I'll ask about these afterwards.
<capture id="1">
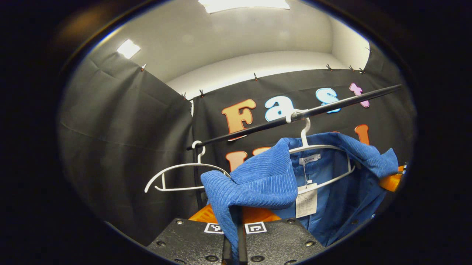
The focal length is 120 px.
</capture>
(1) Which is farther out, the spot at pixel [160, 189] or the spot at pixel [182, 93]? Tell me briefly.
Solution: the spot at pixel [182, 93]
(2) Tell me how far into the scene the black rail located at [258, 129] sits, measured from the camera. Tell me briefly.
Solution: Somewhere near 27 centimeters.
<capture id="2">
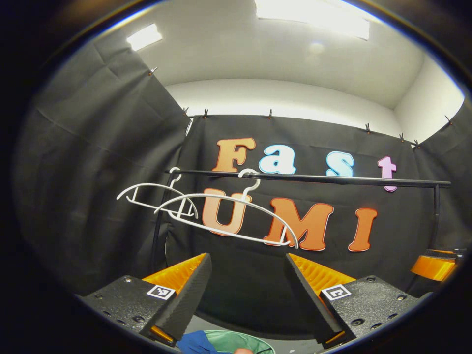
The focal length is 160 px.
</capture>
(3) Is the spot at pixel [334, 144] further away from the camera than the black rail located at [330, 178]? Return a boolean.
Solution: true
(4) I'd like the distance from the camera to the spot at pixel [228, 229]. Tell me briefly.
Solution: 82 centimeters, roughly.
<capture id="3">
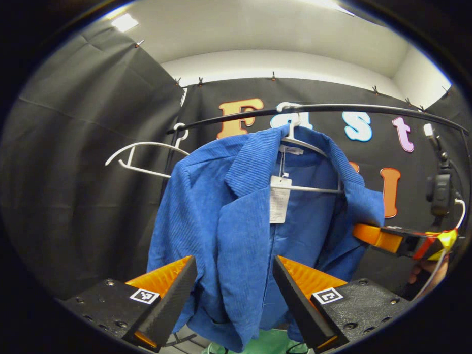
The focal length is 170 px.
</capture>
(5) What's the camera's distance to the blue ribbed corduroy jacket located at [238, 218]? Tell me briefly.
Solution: About 20 centimeters.
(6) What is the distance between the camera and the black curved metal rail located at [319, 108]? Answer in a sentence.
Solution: Its depth is about 25 centimeters.
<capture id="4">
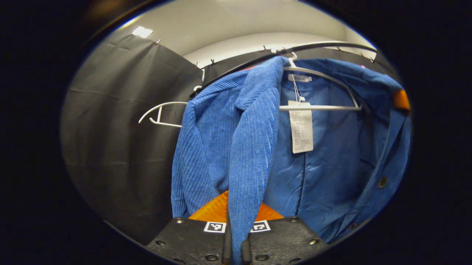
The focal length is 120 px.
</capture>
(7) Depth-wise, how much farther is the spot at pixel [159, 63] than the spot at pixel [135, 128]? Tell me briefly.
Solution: Looks like 10 centimeters.
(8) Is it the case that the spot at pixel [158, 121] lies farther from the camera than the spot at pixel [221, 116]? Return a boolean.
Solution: true
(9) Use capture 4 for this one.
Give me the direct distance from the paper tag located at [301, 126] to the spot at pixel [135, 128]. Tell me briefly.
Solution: Close to 69 centimeters.
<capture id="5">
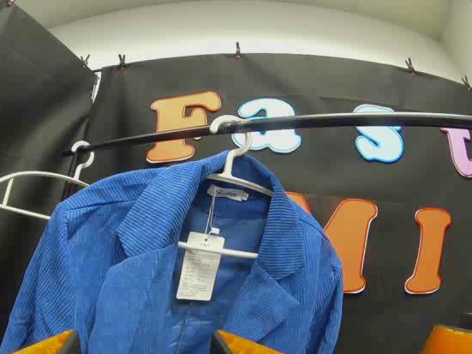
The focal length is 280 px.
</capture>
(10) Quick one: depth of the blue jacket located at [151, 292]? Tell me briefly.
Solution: Looks like 23 centimeters.
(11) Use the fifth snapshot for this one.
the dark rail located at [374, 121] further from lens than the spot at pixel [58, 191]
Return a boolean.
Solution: false
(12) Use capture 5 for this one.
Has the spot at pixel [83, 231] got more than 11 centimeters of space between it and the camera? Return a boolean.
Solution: true
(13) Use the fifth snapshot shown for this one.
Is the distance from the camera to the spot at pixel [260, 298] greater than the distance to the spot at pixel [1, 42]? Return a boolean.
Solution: false
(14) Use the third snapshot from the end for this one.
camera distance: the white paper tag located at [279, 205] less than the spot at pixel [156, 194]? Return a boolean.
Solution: true
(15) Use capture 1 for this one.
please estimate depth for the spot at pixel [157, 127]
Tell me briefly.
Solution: Looks like 63 centimeters.
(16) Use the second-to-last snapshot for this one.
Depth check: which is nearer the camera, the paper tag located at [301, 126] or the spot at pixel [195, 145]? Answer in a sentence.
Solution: It's the spot at pixel [195, 145].
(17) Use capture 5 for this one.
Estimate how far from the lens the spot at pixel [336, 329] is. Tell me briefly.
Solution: Depth: 32 centimeters.
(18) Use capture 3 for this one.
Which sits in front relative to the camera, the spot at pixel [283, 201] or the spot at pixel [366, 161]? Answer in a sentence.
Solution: The spot at pixel [283, 201] is closer.
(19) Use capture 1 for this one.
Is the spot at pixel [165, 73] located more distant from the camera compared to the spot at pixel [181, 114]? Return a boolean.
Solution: true
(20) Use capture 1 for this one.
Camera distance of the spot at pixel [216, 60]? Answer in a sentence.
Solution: Its depth is about 169 centimeters.
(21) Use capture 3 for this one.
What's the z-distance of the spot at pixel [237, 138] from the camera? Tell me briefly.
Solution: Close to 25 centimeters.
